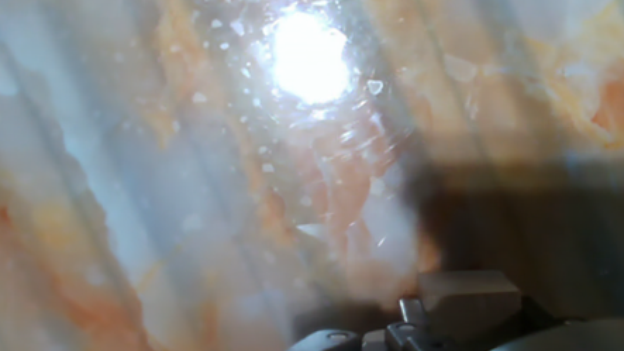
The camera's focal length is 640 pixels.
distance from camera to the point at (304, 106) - 22.1 cm
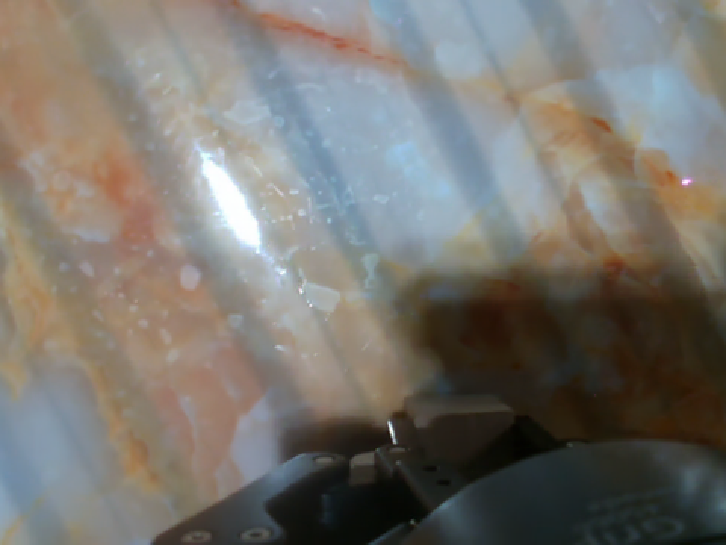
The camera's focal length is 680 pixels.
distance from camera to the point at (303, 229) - 22.6 cm
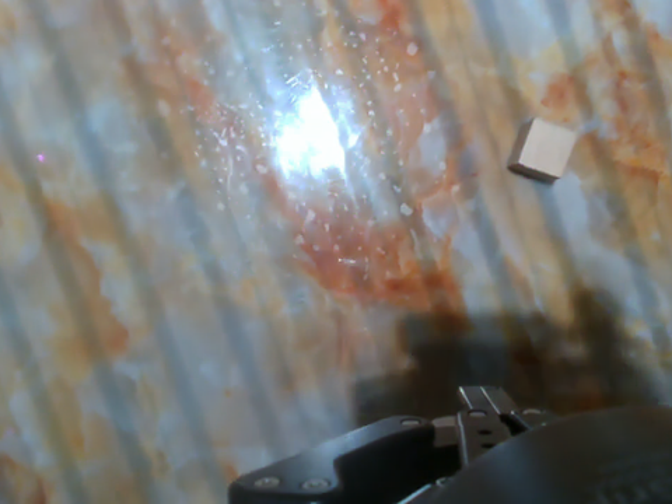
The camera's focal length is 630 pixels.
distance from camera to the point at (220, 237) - 42.6 cm
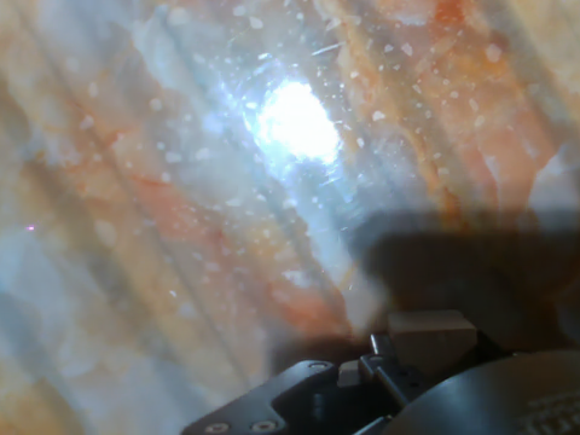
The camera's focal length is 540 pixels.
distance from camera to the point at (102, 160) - 22.1 cm
